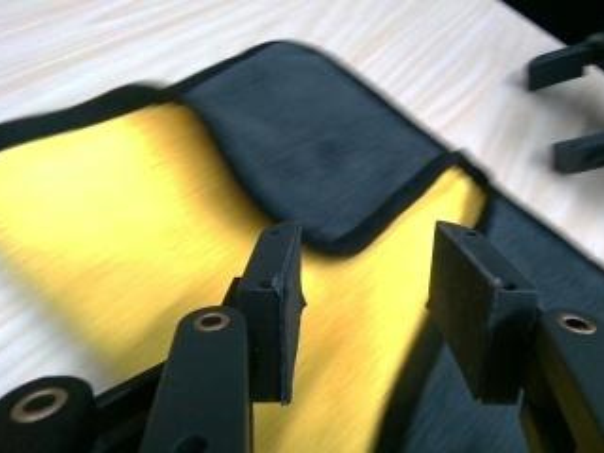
I'd like the distance from the camera to the point at (x=363, y=435).
Answer: Around 143 mm.
How far away does the point at (x=291, y=23) sit from the point where this was shot?
Answer: Around 263 mm.
Which sits further from the lens, the point at (x=520, y=114) or the point at (x=104, y=117)?
Answer: The point at (x=520, y=114).
How much distance separates the camera from the point at (x=201, y=208)?
Answer: Around 175 mm.
How far back from the lens is the point at (x=110, y=178)?
Answer: Around 173 mm.
Depth to the point at (x=117, y=95), please.
Answer: Around 196 mm.
